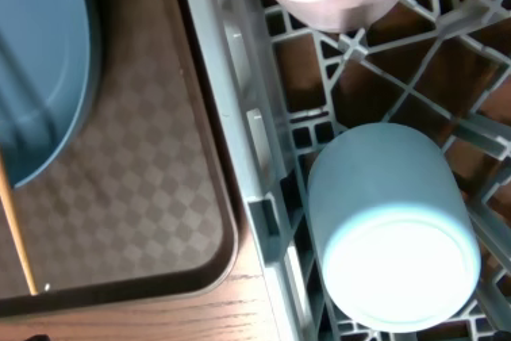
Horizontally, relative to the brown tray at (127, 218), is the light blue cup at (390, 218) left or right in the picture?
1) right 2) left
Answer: 1
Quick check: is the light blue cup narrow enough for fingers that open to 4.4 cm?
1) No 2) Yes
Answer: 1
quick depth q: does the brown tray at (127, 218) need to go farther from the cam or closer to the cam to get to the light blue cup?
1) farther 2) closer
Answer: 2
